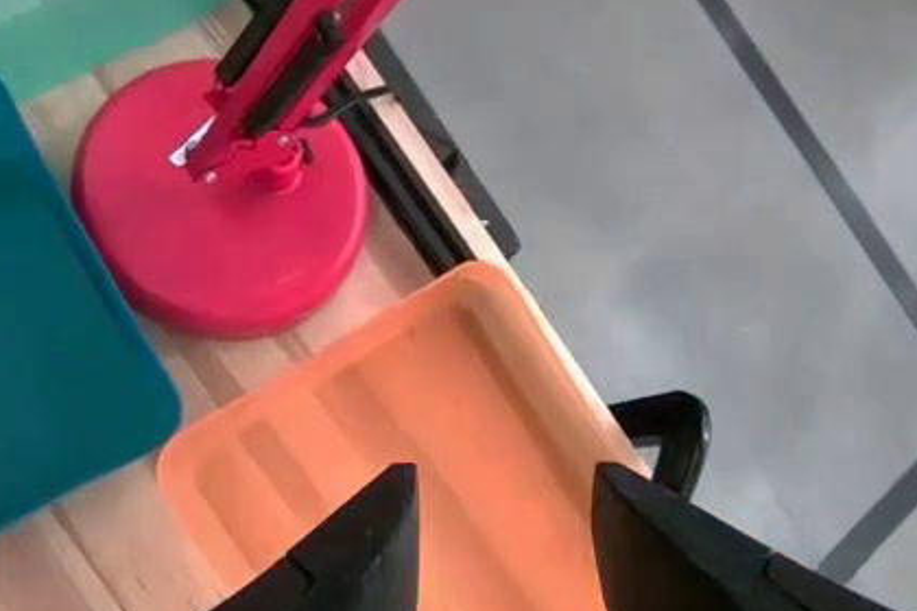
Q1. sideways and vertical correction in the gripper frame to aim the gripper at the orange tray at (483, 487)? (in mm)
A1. You'd move 8 mm to the right and 143 mm down.

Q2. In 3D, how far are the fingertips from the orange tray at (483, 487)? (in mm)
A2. The orange tray at (483, 487) is 288 mm away.

